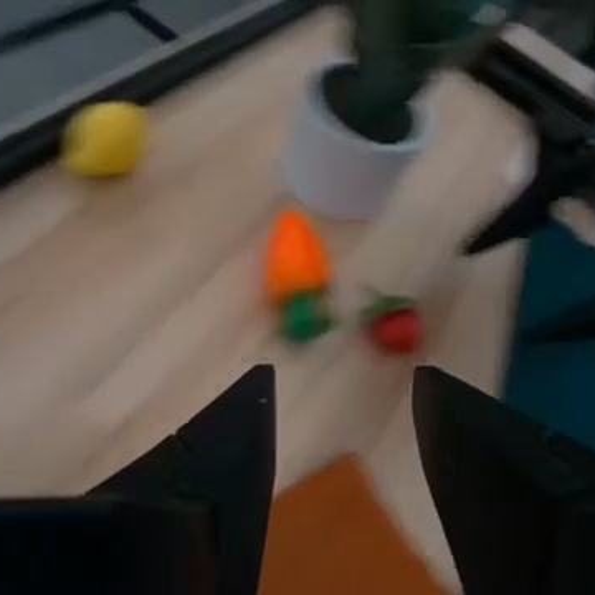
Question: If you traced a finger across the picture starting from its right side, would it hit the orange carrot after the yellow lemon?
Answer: no

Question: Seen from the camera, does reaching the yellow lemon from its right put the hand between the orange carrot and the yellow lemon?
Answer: yes

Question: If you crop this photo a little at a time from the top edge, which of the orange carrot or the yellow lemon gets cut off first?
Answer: the yellow lemon

